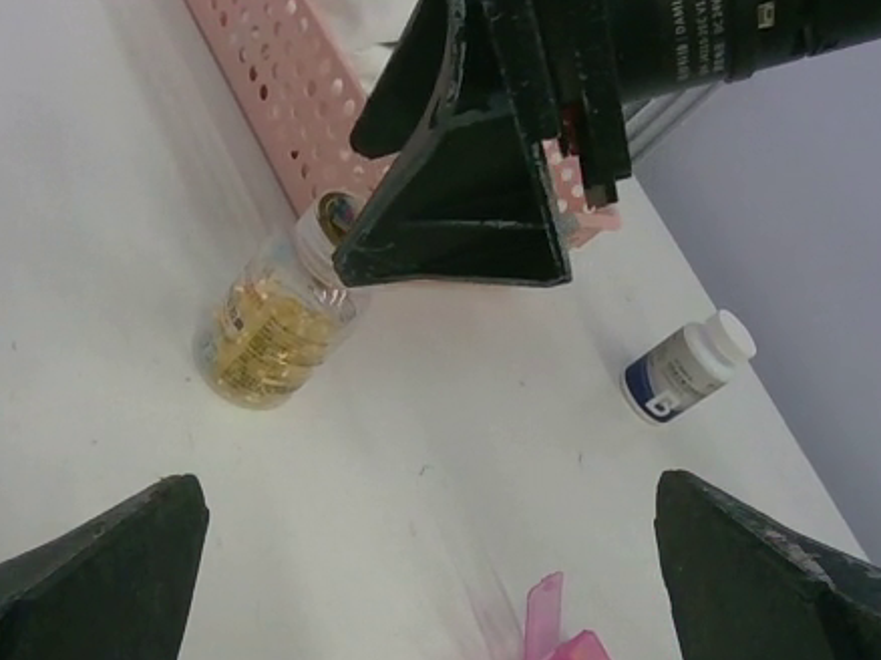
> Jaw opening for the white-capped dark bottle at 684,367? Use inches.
~1.9 inches
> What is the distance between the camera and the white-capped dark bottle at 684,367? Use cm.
~54.1 centimeters
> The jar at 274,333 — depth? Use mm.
~311 millimeters
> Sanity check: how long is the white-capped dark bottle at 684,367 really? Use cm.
~9.5 centimeters
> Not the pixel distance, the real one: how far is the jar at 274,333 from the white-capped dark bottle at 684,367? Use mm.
~328 millimeters
